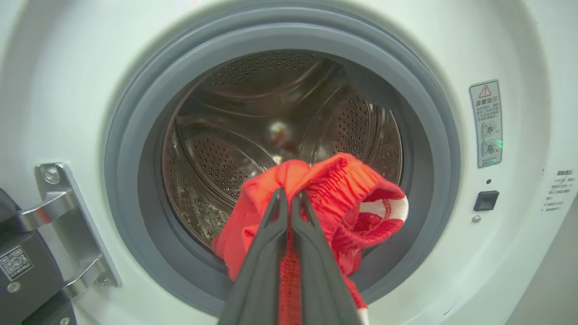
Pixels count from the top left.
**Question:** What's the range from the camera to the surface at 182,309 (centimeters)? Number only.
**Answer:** 24.3

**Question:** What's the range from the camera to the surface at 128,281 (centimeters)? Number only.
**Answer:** 22.3

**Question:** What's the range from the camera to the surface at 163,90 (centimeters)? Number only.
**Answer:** 15.4

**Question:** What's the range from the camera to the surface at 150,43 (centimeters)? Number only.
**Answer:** 14.3

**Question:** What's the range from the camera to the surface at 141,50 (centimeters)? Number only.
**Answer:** 14.4

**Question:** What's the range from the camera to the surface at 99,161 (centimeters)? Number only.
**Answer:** 17.3

